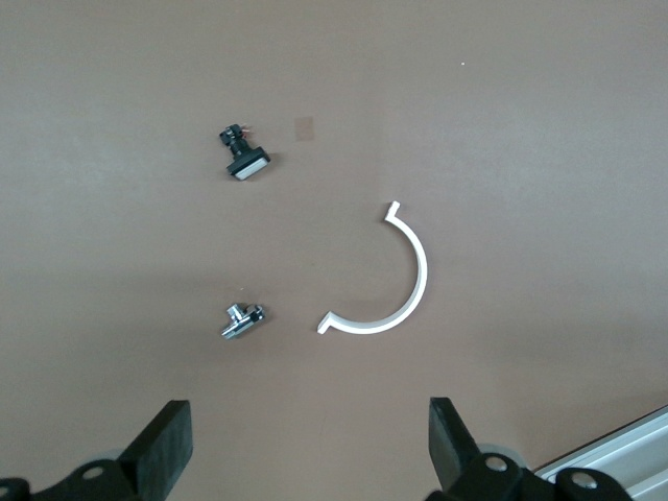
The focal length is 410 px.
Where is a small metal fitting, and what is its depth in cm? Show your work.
Location: (242, 318)
Endpoints: (225, 327), (258, 305)
Size in pixels = sqrt((258 - 225)^2 + (327 - 305)^2) = 40 px
True size ≈ 5.2 cm
Distance from the camera = focal length * true size / size in pixels = 410 * 5.2 / 40 = 53.3 cm
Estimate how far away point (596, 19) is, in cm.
49.9
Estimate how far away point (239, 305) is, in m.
0.540
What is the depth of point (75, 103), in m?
0.514
